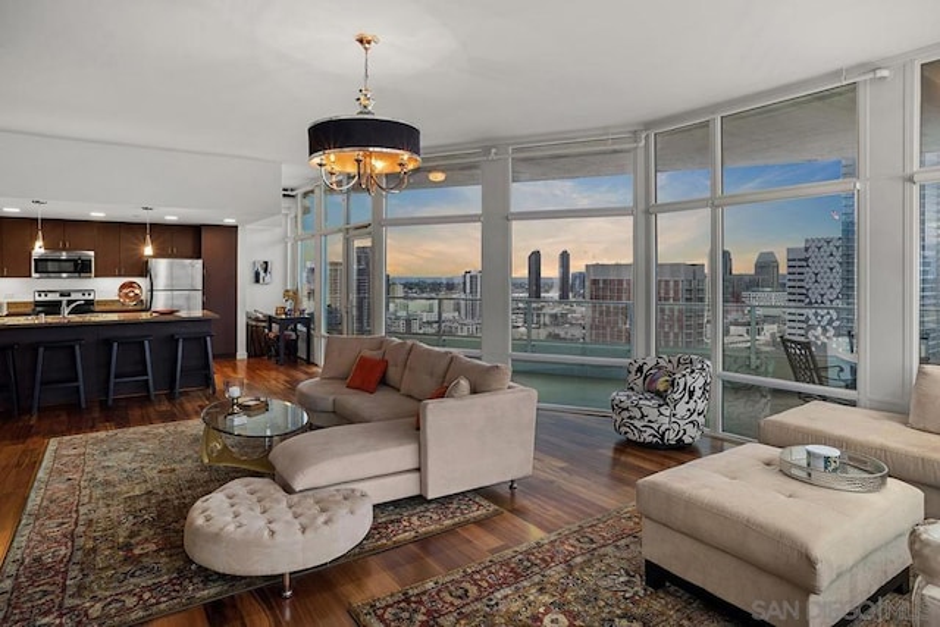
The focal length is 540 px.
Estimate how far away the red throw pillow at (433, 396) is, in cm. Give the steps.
Opposite edges: (447, 385), (415, 428)
True size: about 38.7 cm
Size in pixels = sqrt((447 - 415)^2 + (428 - 385)^2) = 54 px
Depth = focal length * true size / size in pixels = 540 * 38.7 / 54 = 387.0 cm
